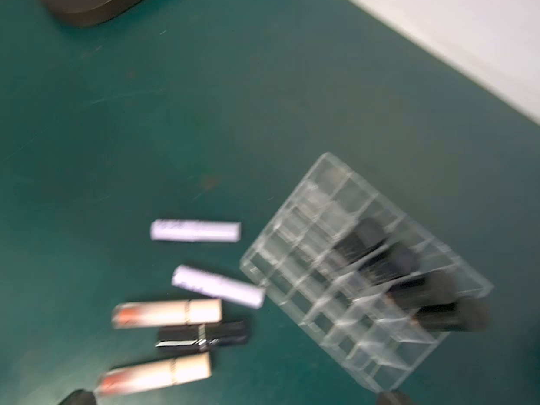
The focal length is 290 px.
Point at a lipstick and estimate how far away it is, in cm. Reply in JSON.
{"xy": [122, 381], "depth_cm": 24.6}
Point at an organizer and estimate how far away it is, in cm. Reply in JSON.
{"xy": [371, 336], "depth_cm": 26.4}
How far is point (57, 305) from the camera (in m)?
0.271
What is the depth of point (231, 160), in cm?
31.3
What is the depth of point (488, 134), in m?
0.323
